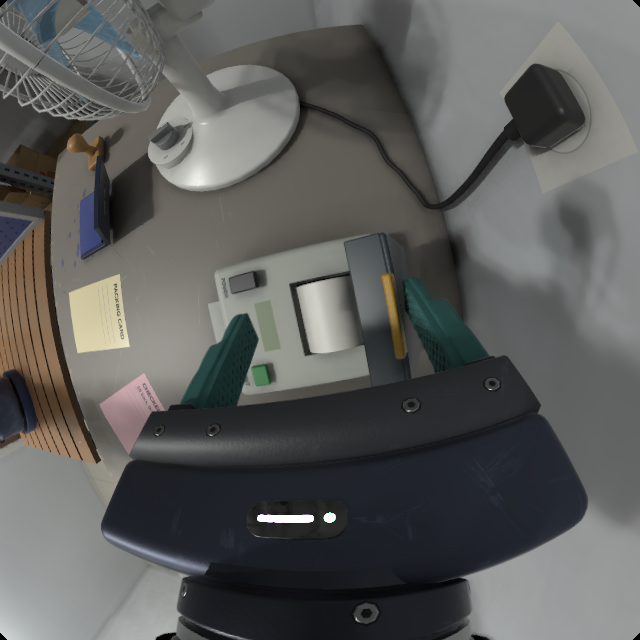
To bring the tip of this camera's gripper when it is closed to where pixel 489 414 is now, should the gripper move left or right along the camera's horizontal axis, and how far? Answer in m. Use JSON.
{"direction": "right", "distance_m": 0.033}

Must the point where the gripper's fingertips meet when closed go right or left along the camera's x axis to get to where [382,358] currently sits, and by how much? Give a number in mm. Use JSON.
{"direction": "right", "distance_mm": 32}

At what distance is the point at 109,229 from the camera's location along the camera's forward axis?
0.294m

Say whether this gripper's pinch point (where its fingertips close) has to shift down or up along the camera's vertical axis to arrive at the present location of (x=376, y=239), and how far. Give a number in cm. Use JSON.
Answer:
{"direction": "up", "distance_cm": 3.8}

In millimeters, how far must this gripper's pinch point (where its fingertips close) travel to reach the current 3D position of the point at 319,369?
107

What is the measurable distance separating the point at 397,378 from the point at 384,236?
0.079 metres

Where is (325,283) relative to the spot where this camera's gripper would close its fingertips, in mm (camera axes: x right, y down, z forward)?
(1, -25, 71)

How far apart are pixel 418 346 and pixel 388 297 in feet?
0.289

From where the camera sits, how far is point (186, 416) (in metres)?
0.070

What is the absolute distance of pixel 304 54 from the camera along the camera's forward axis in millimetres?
254

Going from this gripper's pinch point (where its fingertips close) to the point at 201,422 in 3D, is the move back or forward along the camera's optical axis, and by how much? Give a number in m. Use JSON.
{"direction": "back", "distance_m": 0.086}

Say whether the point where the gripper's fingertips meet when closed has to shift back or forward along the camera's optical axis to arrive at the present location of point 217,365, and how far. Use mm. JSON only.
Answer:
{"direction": "back", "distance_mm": 39}

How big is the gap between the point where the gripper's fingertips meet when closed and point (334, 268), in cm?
9.3

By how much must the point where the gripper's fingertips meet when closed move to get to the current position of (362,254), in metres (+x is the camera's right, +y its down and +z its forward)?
(0.020, -0.031, -0.009)

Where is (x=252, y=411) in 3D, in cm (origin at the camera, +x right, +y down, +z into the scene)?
(-1.8, 2.4, 6.7)

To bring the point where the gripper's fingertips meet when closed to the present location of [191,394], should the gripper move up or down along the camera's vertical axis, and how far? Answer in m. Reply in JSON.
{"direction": "down", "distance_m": 0.035}

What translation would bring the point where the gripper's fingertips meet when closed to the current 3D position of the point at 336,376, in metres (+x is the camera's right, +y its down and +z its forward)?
(0.012, 0.058, 0.094)

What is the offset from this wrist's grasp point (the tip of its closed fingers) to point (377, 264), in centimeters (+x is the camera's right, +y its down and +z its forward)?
(2.7, -2.5, -1.2)

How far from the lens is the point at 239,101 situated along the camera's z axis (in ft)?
0.778

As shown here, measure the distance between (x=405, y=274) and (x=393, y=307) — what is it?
0.233 ft
